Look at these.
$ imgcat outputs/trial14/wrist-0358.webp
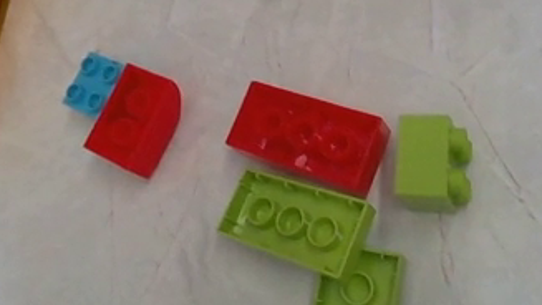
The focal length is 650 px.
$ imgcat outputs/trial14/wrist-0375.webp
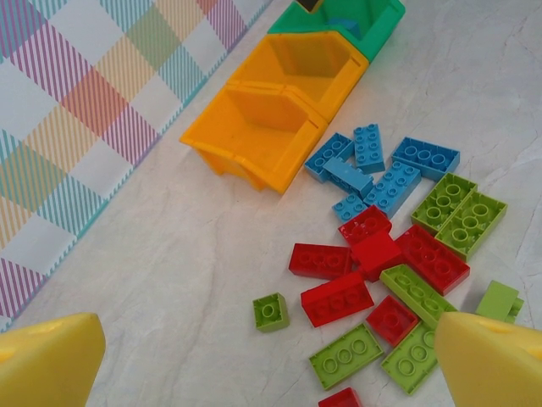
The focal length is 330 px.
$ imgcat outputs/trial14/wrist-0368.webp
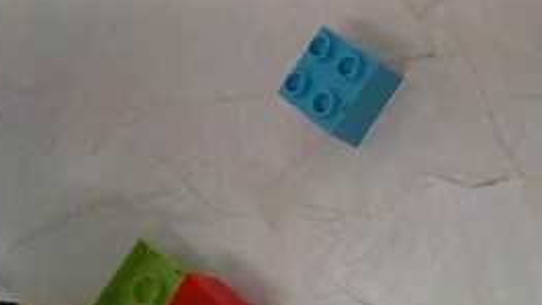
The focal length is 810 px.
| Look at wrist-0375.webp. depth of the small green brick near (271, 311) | 36 cm |
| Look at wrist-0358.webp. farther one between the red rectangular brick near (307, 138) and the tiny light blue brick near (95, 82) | the tiny light blue brick |
